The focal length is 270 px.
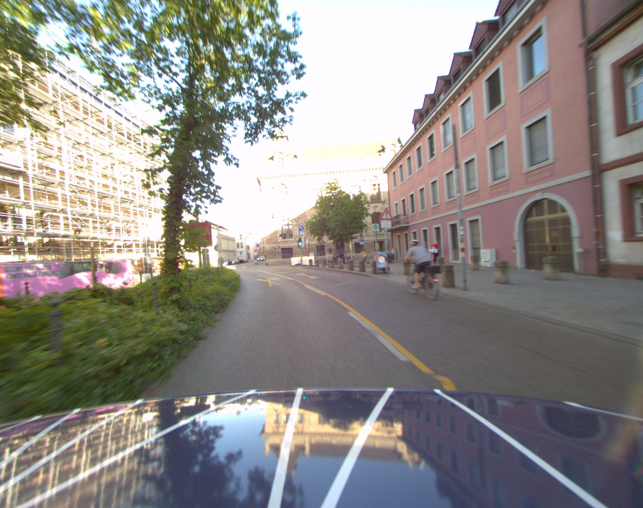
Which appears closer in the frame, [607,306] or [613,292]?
[607,306]

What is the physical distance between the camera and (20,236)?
52.7ft

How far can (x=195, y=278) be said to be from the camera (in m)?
11.6

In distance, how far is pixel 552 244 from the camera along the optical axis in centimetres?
1207

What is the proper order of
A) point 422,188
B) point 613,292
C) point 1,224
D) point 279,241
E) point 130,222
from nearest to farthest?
point 613,292 → point 1,224 → point 422,188 → point 130,222 → point 279,241

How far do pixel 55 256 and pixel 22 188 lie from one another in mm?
5984

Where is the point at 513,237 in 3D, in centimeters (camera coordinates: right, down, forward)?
(928, -77, 1388)

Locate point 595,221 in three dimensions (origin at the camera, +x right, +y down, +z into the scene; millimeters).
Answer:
(9241, -1093, 9913)

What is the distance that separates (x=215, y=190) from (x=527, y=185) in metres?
13.4

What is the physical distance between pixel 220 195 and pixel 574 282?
12.2 meters

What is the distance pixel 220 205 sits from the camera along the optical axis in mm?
6590

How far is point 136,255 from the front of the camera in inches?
1138

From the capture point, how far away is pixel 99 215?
71.7ft

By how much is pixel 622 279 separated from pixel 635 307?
363 cm

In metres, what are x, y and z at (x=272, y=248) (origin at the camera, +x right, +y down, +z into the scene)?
(-8.60, -0.95, 44.54)

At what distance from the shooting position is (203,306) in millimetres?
6689

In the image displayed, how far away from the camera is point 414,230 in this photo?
1048 inches

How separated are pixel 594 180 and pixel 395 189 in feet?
72.0

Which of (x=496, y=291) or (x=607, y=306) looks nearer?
(x=607, y=306)

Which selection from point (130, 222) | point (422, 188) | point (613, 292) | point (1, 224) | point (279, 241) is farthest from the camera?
point (279, 241)

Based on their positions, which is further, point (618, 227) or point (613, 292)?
point (618, 227)

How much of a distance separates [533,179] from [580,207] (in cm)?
246

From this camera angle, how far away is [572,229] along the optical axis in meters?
11.1
